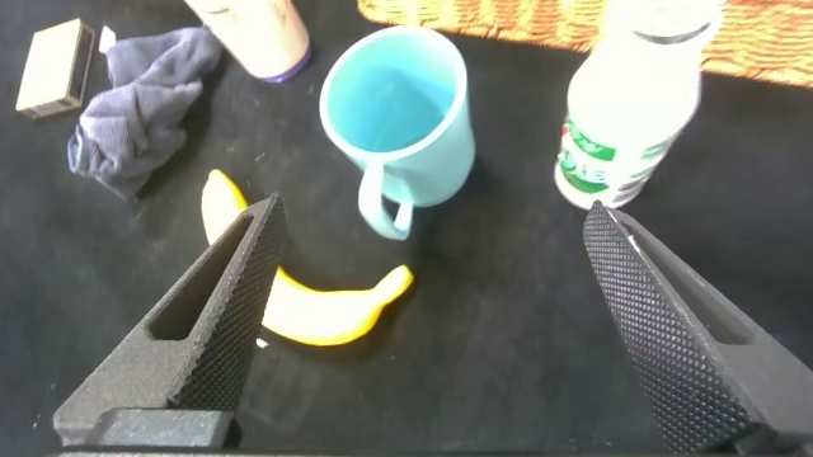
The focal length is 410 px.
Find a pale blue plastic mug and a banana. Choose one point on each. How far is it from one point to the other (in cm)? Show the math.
Pale blue plastic mug: pixel (394, 100), depth ≈ 26.4 cm
Banana: pixel (320, 317), depth ≈ 25.6 cm
Gap in the image plane ≈ 14.5 cm
Depth gap = 26.4 − 25.6 = 0.8 cm
Distance = √(gap in the image plane² + depth gap²) = √(14.5² + 0.8²) = 14.5 cm
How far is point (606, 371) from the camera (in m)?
0.231
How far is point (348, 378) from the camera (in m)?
0.270
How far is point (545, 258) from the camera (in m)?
0.258
